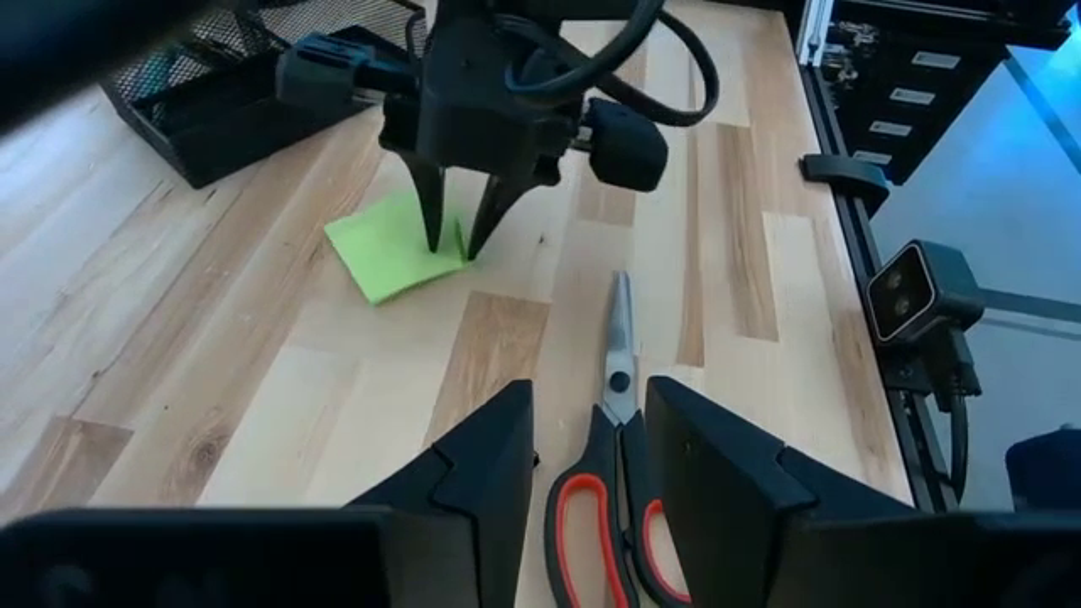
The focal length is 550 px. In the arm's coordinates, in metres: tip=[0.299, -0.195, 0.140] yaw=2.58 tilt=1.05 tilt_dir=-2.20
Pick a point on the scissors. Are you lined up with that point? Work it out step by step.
Scissors: at (617, 424)
Where the gripper would land if it went straight down: (524, 590)
Error right in the image: about 0.044 m
Error up in the image: about 0.075 m
Image right, in the arm's axes = (cos(yaw), sin(yaw)) = (cos(2.58), sin(2.58)) = (-0.846, 0.533)
Image up, in the arm's axes = (-sin(yaw), cos(yaw)) = (-0.533, -0.846)
Move = error right * image right + error up * image up = 0.044 * (-0.846, 0.533) + 0.075 * (-0.533, -0.846) = (-0.077, -0.040) m
Goal = tip + move = (0.299, -0.195) + (-0.077, -0.040) = (0.222, -0.235) m
Length of the move = sqrt((-0.077)^2 + (-0.040)^2) = 0.087 m
Lined up (within 0.02 m)? 0.087 >= 0.02, so no
